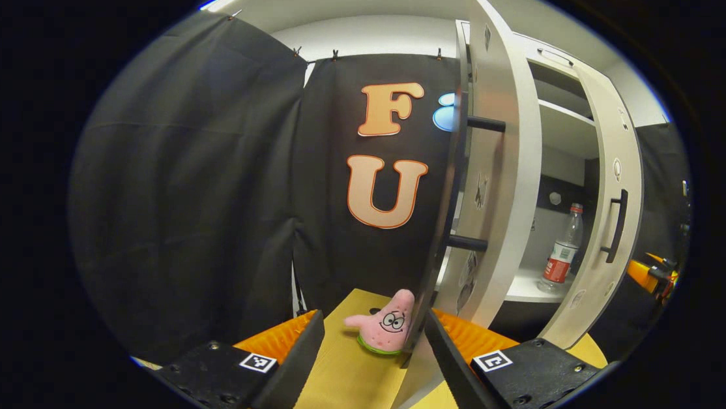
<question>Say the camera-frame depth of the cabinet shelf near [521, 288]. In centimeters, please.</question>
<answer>I'd say 32.5 cm.</answer>
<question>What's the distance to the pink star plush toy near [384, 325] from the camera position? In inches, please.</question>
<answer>Close to 16.7 in.</answer>
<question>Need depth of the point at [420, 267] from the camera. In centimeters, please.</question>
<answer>Roughly 76.4 cm.</answer>
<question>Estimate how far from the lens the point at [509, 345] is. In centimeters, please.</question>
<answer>The depth is 6.6 cm.</answer>
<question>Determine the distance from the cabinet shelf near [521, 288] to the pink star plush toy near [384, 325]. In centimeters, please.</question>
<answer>Around 33.8 cm.</answer>
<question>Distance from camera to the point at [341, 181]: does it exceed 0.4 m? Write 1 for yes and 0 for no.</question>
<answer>1</answer>
